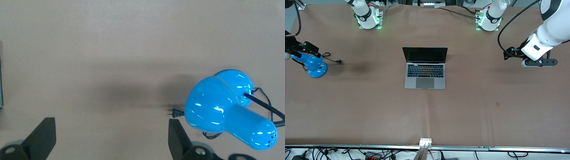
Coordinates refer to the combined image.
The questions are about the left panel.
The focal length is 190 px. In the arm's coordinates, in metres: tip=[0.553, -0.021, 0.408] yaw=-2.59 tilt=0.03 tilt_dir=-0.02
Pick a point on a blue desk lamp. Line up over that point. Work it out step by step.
Blue desk lamp: at (231, 109)
Spot straight below the gripper: (125, 59)
Gap right in the image ~ 0.187 m
Gap up in the image ~ -0.055 m
Image right, in the arm's axes = (cos(yaw), sin(yaw)) = (cos(-2.59), sin(-2.59)) = (-0.852, -0.524)
Image up, in the arm's axes = (-sin(yaw), cos(yaw)) = (0.524, -0.852)
Move = gap right * image right + gap up * image up = 0.187 * (-0.852, -0.524) + (-0.055) * (0.524, -0.852) = (-0.188, -0.051) m
New position = tip + move = (0.553, -0.021) + (-0.188, -0.051) = (0.365, -0.072) m
Length of the move = sqrt((-0.188)**2 + (-0.051)**2) = 0.195 m
Lined up to begin with (within 0.02 m)? 0.195 >= 0.02, so no
